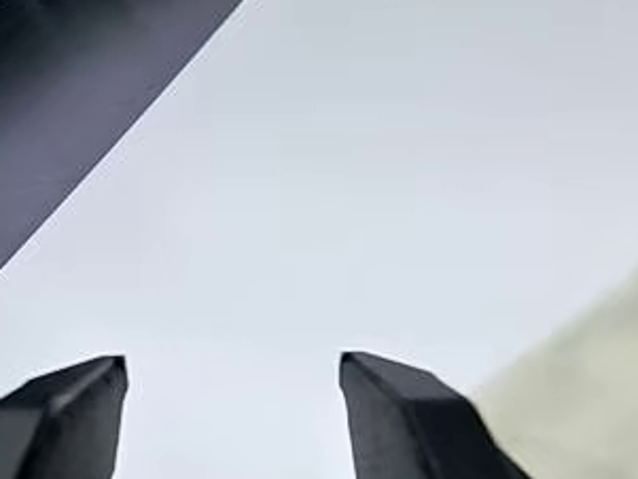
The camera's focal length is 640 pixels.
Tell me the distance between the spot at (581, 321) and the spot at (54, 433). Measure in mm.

182

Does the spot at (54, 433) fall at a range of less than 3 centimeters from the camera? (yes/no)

No.

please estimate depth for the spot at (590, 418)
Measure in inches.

7.0

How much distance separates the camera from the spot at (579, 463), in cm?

16.8

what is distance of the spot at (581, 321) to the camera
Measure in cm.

20.9

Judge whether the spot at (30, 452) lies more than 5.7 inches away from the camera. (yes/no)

No.

